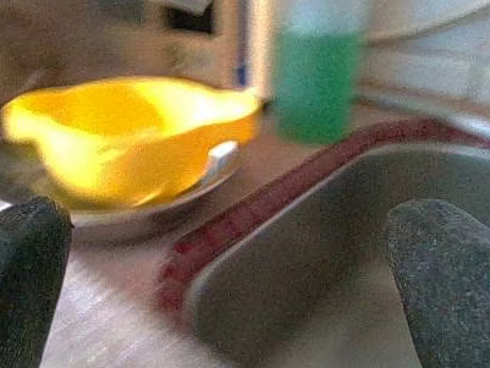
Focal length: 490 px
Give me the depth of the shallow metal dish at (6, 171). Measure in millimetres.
295
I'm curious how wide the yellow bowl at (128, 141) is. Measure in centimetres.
12.8
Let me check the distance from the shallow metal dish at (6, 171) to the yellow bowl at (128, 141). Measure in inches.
3.4
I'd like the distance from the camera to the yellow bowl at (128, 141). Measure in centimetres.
26.1
